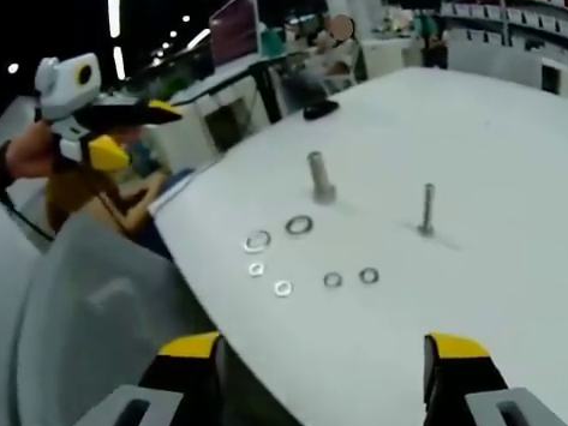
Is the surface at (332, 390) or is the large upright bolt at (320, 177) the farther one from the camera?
large upright bolt at (320, 177)
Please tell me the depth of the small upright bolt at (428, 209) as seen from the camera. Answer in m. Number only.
0.215
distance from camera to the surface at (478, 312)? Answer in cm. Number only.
15.2
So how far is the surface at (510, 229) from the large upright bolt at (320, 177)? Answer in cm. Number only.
23.7
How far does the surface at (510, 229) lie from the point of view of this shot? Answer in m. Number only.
0.195
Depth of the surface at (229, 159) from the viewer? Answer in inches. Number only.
21.6
